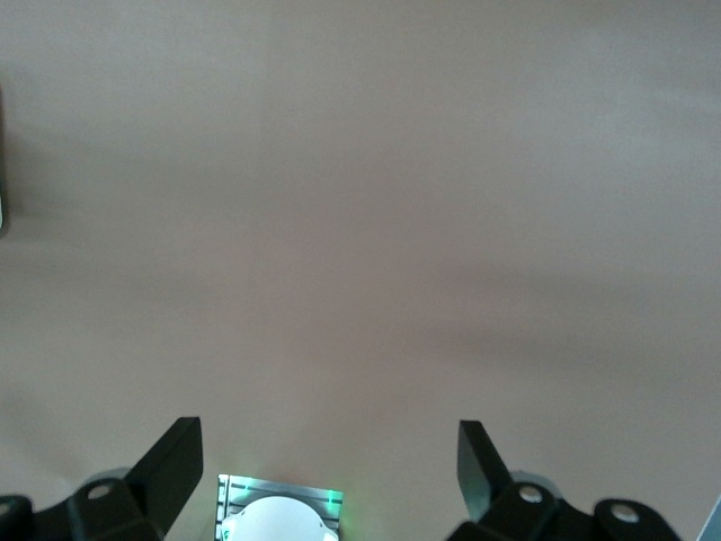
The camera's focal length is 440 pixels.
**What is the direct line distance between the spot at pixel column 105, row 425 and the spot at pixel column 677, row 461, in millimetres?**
861

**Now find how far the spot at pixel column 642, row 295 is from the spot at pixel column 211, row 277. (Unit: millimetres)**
572

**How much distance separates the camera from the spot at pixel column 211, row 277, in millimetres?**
579

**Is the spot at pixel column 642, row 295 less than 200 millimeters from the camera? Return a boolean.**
False

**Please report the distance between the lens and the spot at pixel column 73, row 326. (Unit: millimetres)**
604

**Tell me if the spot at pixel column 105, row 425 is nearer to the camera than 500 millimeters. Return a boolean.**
False

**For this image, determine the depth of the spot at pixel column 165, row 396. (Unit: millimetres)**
634

